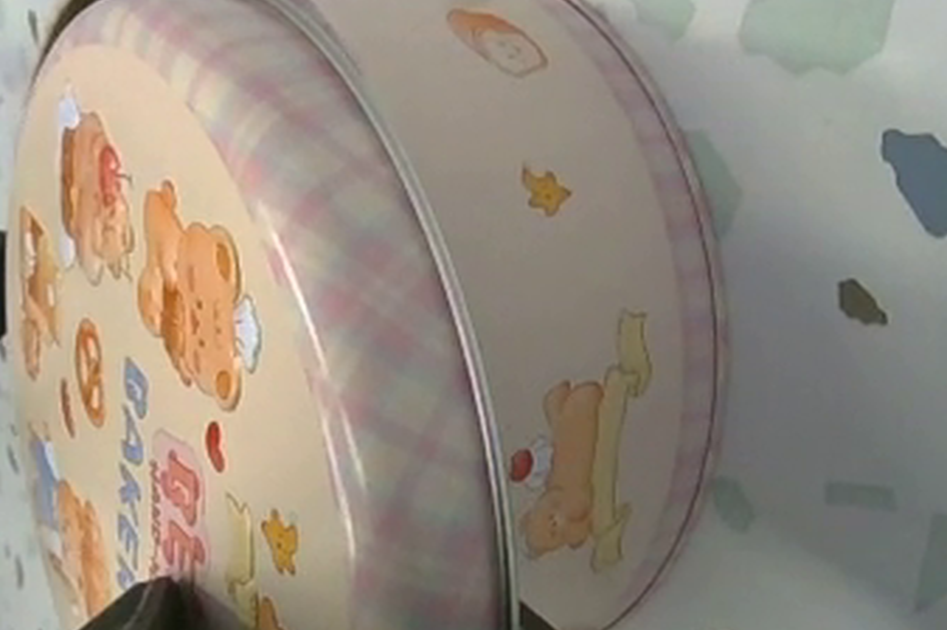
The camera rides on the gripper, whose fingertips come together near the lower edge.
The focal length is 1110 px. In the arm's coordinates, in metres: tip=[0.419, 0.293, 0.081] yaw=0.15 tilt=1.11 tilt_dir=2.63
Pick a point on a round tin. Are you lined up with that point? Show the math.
Round tin: pixel (366, 324)
Spot straight below the gripper: (318, 608)
Error right in the picture ≈ 0.029 m
Error up in the picture ≈ 0.043 m
Picture right, in the arm's axes = (cos(yaw), sin(yaw)) = (cos(0.15), sin(0.15)) = (0.989, 0.149)
Picture up, in the arm's axes = (-sin(yaw), cos(yaw)) = (-0.149, 0.989)
Move = error right × picture right + error up × picture up = 0.029 × (0.989, 0.149) + 0.043 × (-0.149, 0.989) = (0.022, 0.047) m
Target = tip + move = (0.419, 0.293) + (0.022, 0.047) = (0.441, 0.340) m
Length of the move = √(0.022² + 0.047²) = 0.052 m
Lined up (within 0.02 m)? 0.052 ≥ 0.02, so no
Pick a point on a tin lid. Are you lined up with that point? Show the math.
Tin lid: pixel (254, 417)
Spot straight below the gripper: (318, 608)
Error right in the picture ≈ 0.016 m (as if seen from straight overhead; perspective puts the point's pixel left of the landing spot)
Error up in the picture ≈ 0.032 m
Picture right, in the arm's axes = (cos(yaw), sin(yaw)) = (cos(0.15), sin(0.15)) = (0.989, 0.149)
Picture up, in the arm's axes = (-sin(yaw), cos(yaw)) = (-0.149, 0.989)
Move = error right × picture right + error up × picture up = 0.016 × (0.989, 0.149) + 0.032 × (-0.149, 0.989) = (0.011, 0.034) m
Target = tip + move = (0.419, 0.293) + (0.011, 0.034) = (0.430, 0.327) m
Length of the move = √(0.011² + 0.034²) = 0.036 m
Lined up (within 0.02 m)? 0.036 ≥ 0.02, so no
